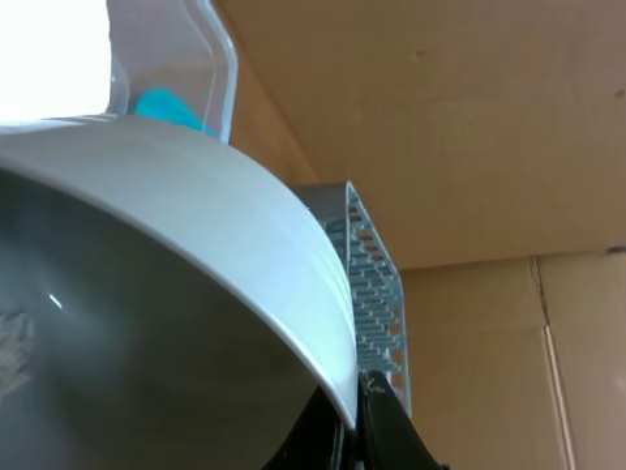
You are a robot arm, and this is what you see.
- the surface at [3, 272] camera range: 0.123 metres.
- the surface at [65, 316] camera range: 0.138 metres.
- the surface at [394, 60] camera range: 0.576 metres.
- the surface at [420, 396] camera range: 1.076 metres.
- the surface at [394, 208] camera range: 0.918 metres.
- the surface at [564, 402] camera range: 0.942 metres.
